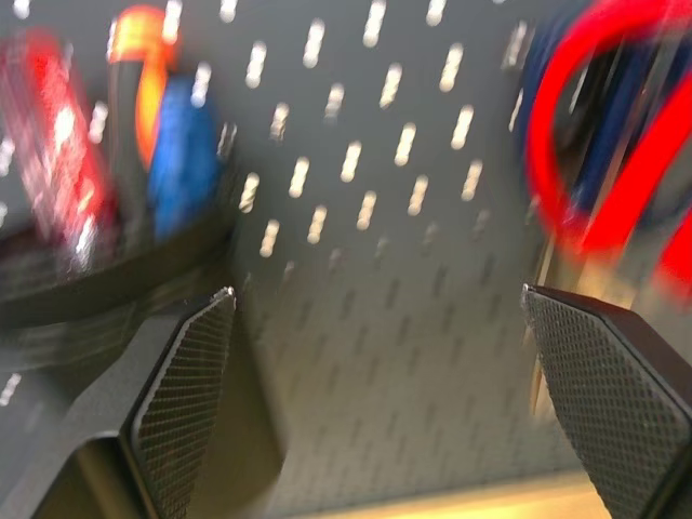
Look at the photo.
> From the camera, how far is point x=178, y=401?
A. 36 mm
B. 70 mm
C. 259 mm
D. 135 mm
B
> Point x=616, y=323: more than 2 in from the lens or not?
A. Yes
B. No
A
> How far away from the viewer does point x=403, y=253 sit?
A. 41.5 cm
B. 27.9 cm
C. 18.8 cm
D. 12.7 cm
C
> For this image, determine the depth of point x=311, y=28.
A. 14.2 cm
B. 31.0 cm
A
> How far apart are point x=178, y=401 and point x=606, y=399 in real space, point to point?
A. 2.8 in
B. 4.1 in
A
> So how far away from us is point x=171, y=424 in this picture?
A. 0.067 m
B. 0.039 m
A
